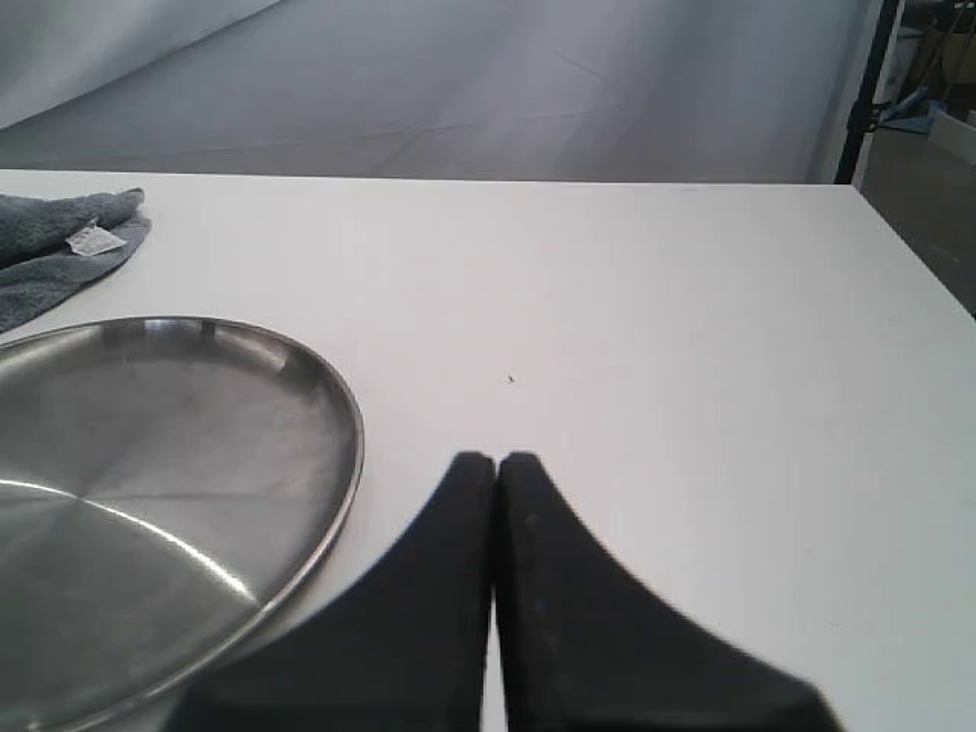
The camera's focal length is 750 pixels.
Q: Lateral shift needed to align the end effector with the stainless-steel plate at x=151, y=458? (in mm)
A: 163mm to the left
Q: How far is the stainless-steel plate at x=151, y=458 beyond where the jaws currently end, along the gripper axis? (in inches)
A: 8.9in
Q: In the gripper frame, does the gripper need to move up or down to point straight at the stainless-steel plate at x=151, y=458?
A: down
